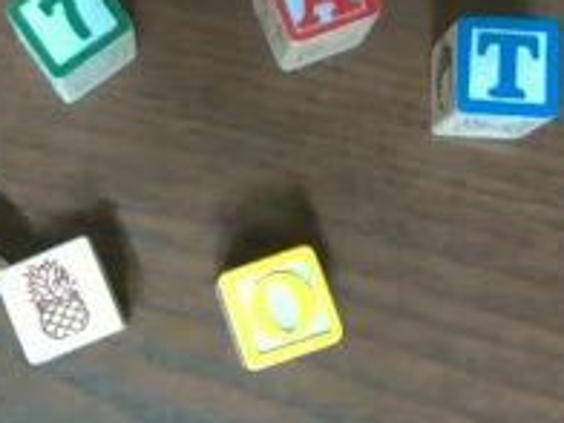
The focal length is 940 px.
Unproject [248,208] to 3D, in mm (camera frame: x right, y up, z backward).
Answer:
(-12, 1, -312)

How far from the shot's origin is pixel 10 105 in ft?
1.009

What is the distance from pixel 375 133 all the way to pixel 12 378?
144mm

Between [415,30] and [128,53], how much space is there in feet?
0.317

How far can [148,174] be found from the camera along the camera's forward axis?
1.017 feet

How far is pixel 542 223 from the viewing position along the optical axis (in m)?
0.322

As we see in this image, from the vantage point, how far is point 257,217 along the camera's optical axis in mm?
312

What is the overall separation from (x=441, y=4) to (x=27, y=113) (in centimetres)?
14.4

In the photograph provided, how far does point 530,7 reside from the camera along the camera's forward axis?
0.332 m

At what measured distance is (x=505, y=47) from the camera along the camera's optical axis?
0.296 m

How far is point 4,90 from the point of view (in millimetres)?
308

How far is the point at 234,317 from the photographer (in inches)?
10.90

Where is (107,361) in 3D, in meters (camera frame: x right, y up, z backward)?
(-0.057, -0.049, -0.300)

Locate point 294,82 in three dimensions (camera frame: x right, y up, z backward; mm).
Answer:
(3, 43, -320)

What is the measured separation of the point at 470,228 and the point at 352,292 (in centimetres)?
4.3

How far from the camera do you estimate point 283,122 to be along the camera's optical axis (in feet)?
1.041

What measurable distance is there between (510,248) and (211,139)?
0.103 m

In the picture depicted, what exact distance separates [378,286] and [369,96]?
63 millimetres
